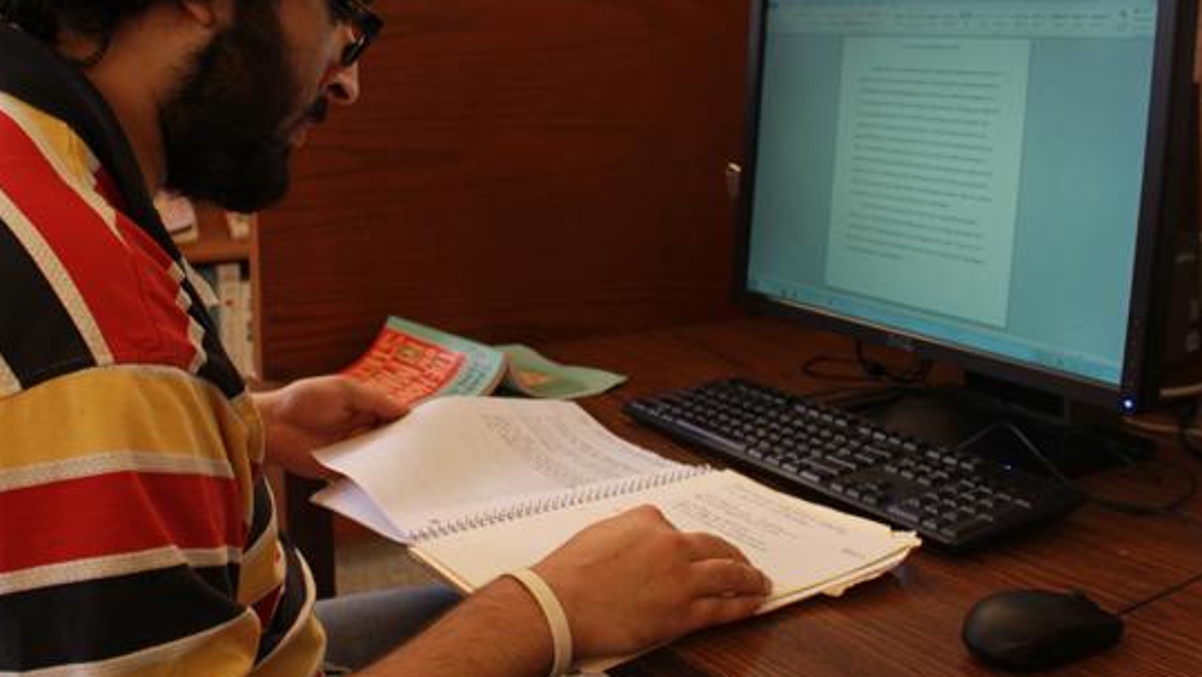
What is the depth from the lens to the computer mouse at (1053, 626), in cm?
83.4
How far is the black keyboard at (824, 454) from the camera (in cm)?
110.6
